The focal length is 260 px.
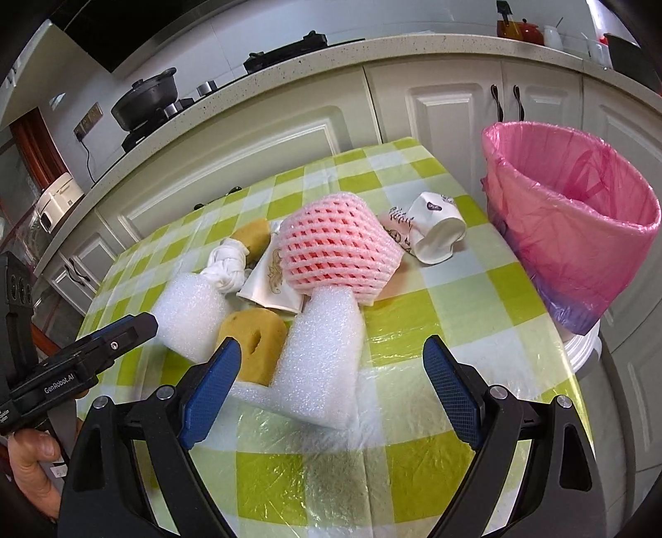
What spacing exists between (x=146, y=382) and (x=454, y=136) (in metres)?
0.654

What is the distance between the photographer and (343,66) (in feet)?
1.023

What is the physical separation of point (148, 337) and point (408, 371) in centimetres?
18.4

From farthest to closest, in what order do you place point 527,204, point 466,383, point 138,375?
point 138,375
point 527,204
point 466,383

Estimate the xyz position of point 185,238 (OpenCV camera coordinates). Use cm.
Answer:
(-27.1, -6.5, 41.3)

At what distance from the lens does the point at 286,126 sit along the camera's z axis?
1.344 feet

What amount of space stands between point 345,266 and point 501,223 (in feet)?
0.558

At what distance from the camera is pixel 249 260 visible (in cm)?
27.8

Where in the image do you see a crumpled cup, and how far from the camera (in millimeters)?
(435, 231), 188 millimeters

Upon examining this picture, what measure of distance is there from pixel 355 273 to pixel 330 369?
0.238 ft

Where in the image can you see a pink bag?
(571, 214)

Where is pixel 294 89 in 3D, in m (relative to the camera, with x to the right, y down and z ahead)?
(-0.066, -0.319, 0.353)

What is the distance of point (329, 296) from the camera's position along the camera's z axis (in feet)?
0.514

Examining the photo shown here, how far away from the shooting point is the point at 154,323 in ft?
0.478

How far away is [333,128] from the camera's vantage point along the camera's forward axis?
423mm

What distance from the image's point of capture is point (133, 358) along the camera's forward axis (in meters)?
0.250

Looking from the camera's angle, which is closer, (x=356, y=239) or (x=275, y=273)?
(x=356, y=239)

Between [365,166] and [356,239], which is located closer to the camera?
[356,239]

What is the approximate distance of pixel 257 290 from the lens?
20.5 centimetres

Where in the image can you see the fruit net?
(336, 249)

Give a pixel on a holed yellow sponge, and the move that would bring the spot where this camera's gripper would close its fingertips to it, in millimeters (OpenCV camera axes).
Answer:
(252, 344), offset (-61, 17, 52)
